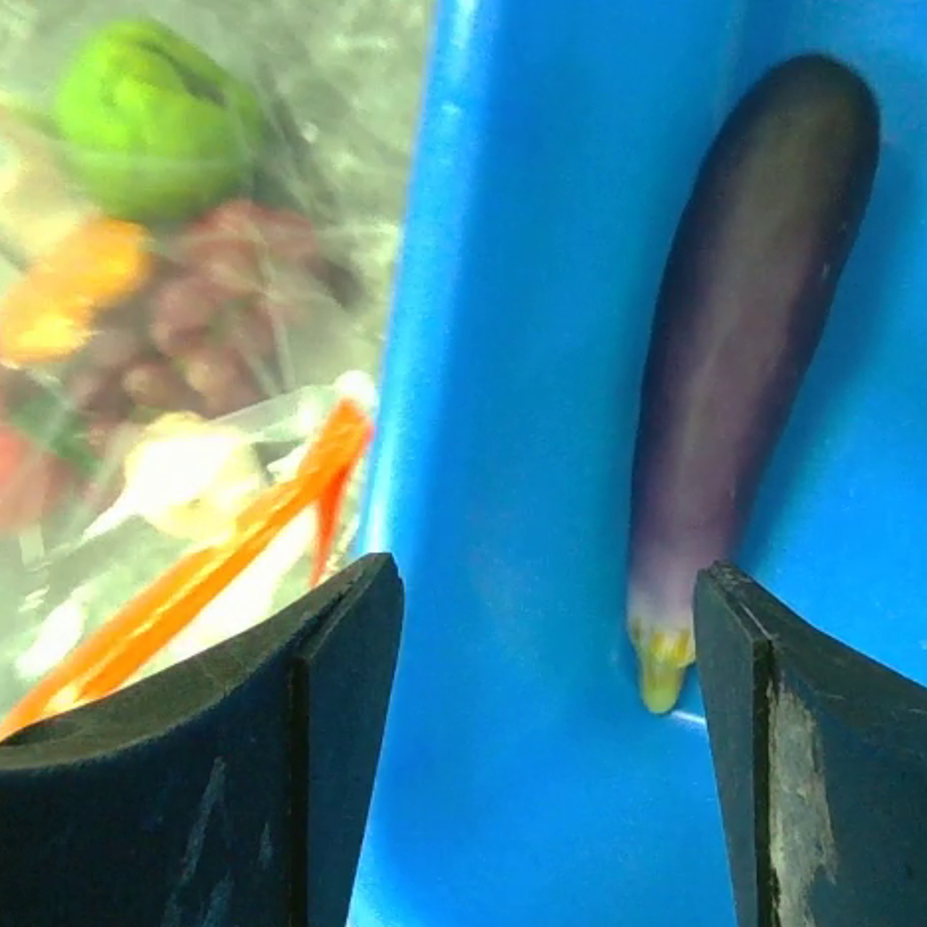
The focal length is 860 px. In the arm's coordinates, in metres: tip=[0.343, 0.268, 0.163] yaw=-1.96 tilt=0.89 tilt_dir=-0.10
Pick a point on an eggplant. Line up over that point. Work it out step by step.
Eggplant: at (777, 205)
Going straight down, the gripper lands at: (688, 521)
Offset right in the image ≈ 0.027 m
Offset up in the image ≈ 0.089 m
Image right, in the arm's axes = (cos(yaw), sin(yaw)) = (cos(-1.96), sin(-1.96)) = (-0.379, -0.925)
Image up, in the arm's axes = (-sin(yaw), cos(yaw)) = (0.925, -0.379)
Move = offset right × image right + offset up × image up = 0.027 × (-0.379, -0.925) + 0.089 × (0.925, -0.379) = (0.072, -0.059) m
New position = tip + move = (0.343, 0.268) + (0.072, -0.059) = (0.415, 0.209) m
Distance to move = √(0.072² + (-0.059)²) = 0.093 m
Already lined up (within 0.02 m)? 0.093 ≥ 0.02, so no
